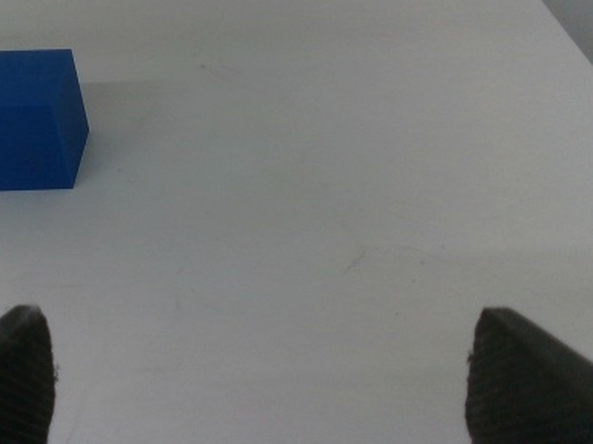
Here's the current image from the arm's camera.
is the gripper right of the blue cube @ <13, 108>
yes
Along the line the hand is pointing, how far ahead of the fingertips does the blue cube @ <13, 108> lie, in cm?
20.5
